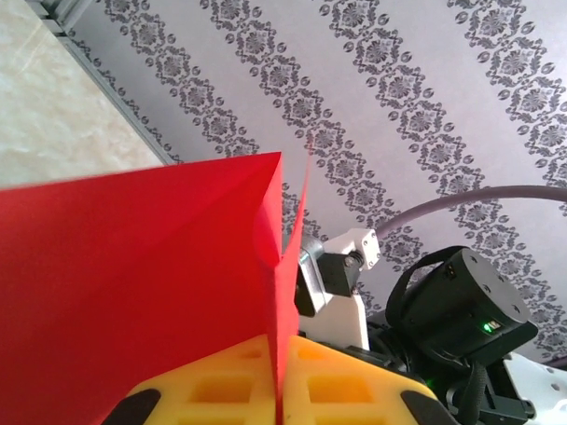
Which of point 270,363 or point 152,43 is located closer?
point 270,363

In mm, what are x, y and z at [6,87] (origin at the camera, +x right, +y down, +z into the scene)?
(-310, -141, 404)

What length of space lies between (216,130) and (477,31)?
1.320ft

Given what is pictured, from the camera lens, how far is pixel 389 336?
0.229m

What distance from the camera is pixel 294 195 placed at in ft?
2.102

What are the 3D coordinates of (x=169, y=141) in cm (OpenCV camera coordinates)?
(-19.9, -12.4, 63.7)

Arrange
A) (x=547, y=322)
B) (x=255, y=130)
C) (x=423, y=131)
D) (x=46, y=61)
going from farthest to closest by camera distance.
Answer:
(x=547, y=322)
(x=255, y=130)
(x=423, y=131)
(x=46, y=61)

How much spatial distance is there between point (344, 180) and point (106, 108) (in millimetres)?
378

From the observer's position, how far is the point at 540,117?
0.518 meters

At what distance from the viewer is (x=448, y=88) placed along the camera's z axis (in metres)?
0.524

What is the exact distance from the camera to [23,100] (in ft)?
1.355

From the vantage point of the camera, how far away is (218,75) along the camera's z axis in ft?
1.892

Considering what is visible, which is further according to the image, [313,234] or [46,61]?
[313,234]

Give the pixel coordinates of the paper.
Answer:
(125,290)

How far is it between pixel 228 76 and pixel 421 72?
288mm

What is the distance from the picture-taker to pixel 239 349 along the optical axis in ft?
0.260

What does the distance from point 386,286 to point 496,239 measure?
0.203 m

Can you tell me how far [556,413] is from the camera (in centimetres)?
25.8
